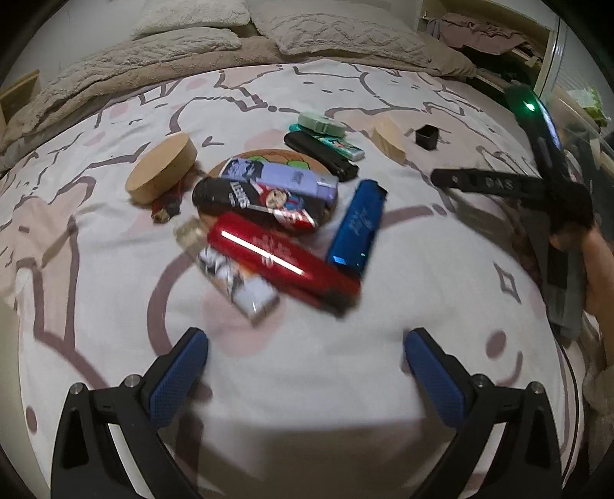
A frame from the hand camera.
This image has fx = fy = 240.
### What is the distance between the camera and pixel column 260, row 91? Spell it out.
twenty-eight centimetres

### How far away does pixel column 487, row 350 sit from the point where this was shot? Spell it out.
ten centimetres

### Tell me the distance between pixel column 260, row 91 and pixel column 205, row 404. Spell it out.
thirty-eight centimetres

### Would pixel column 388, row 444 be more than 20 centimetres from the camera in this shot?
no

### Depth estimate for pixel column 211, row 149, please. Spell it out.
nineteen centimetres

### pixel column 171, row 165 or pixel column 205, row 404 nearer to camera
pixel column 205, row 404

